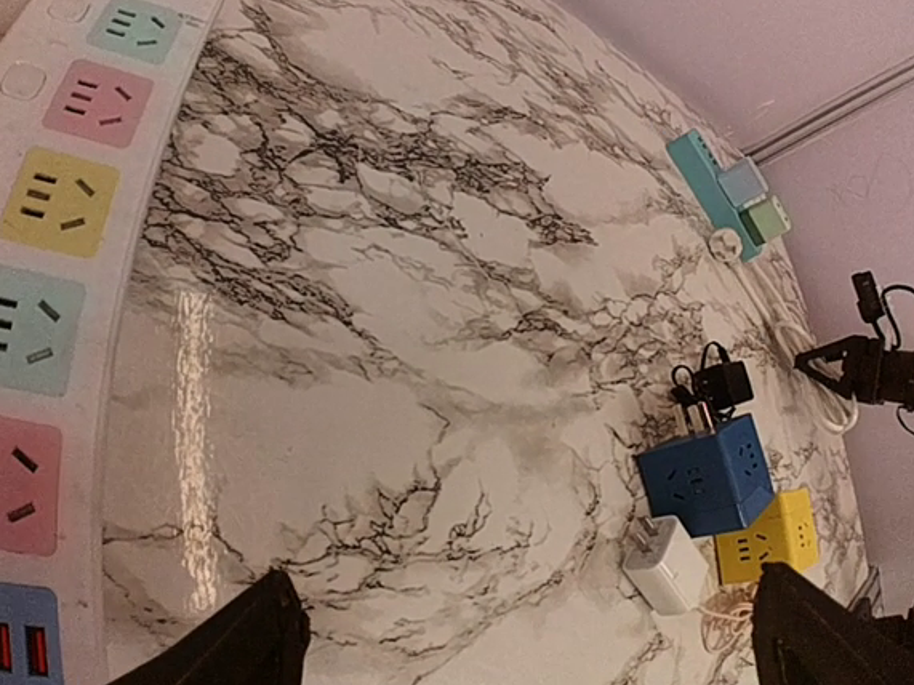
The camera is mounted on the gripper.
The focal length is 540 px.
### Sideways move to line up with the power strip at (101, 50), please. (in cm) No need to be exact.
Left 15 centimeters

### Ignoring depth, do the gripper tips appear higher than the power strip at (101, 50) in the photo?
No

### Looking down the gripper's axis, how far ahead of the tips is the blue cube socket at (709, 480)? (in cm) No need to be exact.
16 centimeters

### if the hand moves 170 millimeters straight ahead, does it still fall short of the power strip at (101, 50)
No

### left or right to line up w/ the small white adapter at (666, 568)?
Right

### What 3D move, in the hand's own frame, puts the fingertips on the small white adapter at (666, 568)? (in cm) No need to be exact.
Right 7 centimeters, down 14 centimeters and forward 12 centimeters

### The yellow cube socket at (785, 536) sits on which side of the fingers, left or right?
Right

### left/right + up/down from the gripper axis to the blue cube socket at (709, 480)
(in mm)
Right 104 millimeters and down 111 millimeters

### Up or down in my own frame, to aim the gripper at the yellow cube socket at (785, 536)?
Down

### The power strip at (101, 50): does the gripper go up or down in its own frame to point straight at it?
Up

